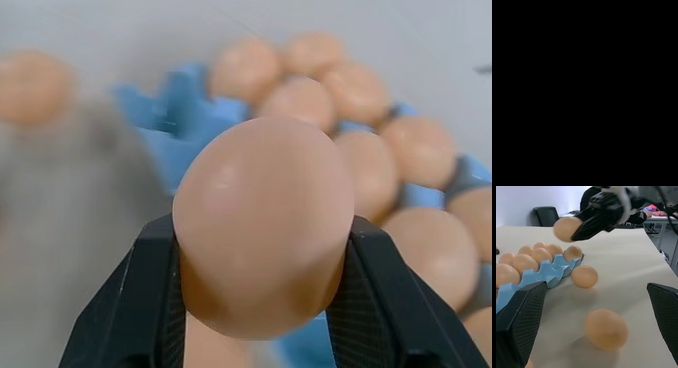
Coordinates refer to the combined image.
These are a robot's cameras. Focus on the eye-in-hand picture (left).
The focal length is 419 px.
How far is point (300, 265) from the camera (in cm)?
7.3
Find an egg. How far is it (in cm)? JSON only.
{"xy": [261, 223], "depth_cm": 7.3}
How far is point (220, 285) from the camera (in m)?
0.07
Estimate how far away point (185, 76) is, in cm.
25.2
